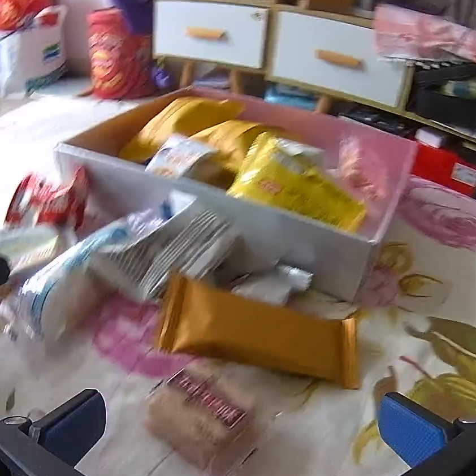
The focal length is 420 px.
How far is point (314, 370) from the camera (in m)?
0.207
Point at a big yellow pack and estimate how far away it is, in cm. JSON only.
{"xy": [273, 176], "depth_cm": 26.0}
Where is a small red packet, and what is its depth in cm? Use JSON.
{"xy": [38, 202], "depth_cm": 28.4}
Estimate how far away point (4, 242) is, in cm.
25.3
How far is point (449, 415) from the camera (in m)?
0.203
